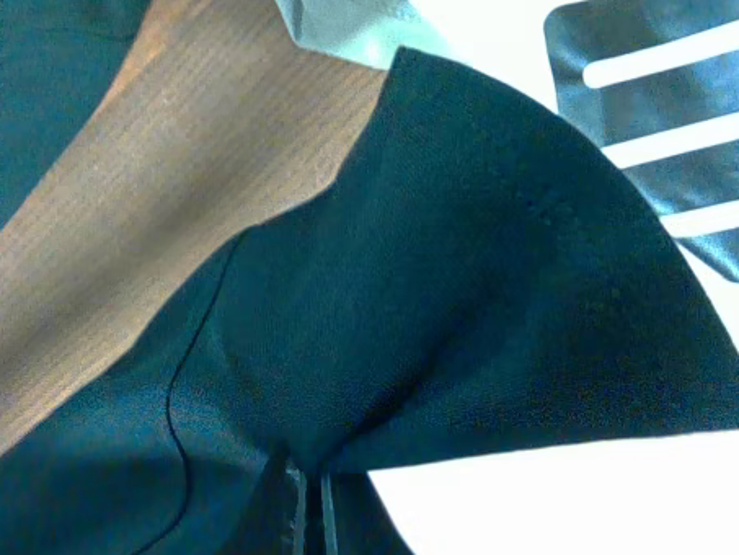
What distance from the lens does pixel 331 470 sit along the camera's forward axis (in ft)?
0.250

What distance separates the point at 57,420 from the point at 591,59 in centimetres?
28.5

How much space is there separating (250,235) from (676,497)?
0.222m

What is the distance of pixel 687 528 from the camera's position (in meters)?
0.251

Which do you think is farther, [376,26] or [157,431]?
[157,431]

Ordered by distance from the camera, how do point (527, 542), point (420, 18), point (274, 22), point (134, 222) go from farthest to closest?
1. point (527, 542)
2. point (134, 222)
3. point (274, 22)
4. point (420, 18)

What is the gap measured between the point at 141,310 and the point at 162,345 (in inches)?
0.81

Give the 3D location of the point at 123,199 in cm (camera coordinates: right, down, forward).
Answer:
(-11.5, -3.6, 23.6)

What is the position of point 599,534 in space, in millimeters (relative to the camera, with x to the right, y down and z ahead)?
(105, 119, 255)

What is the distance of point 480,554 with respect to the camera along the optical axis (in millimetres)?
262

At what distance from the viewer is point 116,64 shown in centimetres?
22.4

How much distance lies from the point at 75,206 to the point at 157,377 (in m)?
0.091

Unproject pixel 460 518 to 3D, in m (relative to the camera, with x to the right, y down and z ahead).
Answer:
(0.043, 0.115, 0.258)

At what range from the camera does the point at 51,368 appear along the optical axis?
0.844 ft

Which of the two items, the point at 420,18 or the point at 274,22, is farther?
the point at 274,22

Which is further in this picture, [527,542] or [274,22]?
[527,542]

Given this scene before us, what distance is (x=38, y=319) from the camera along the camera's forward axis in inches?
9.92

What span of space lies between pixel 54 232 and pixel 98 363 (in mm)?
69

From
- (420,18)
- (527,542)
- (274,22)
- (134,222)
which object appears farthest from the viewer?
(527,542)

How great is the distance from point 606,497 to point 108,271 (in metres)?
0.254

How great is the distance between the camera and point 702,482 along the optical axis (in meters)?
0.246

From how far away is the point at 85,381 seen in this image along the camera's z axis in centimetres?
25.7

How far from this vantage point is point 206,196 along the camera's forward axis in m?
0.234
